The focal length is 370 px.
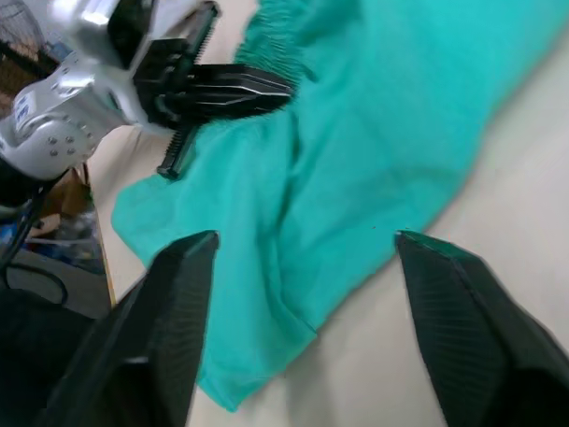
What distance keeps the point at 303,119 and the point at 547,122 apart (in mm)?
101

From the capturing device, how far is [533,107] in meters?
0.12

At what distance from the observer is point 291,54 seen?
0.649 ft

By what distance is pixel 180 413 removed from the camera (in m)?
0.07

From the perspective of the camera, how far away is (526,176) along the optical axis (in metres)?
0.12

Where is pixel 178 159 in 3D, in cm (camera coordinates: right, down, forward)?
(-6.9, -3.6, 24.1)

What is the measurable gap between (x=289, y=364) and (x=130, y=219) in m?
0.16

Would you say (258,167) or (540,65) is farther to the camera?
(258,167)

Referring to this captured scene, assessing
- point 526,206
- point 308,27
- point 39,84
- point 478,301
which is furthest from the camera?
point 39,84

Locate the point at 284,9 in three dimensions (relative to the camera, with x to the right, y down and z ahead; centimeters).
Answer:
(0.0, -10.3, 18.4)

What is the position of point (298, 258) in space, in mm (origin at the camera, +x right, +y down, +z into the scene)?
(6, 19, 154)

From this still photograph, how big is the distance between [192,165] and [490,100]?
0.563 feet

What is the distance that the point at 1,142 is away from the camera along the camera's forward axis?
270 mm

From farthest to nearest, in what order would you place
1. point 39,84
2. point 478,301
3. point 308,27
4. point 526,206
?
1. point 39,84
2. point 308,27
3. point 526,206
4. point 478,301

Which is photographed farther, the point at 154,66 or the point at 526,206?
the point at 154,66

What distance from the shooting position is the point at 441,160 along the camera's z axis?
129 millimetres

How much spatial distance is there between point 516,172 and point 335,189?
6.3 cm

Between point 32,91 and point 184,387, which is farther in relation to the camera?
point 32,91

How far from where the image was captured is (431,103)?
13.1 cm

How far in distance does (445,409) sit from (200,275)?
60 mm

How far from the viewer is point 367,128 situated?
0.468 ft

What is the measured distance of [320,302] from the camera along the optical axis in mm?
145

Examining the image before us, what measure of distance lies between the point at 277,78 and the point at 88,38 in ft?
0.32
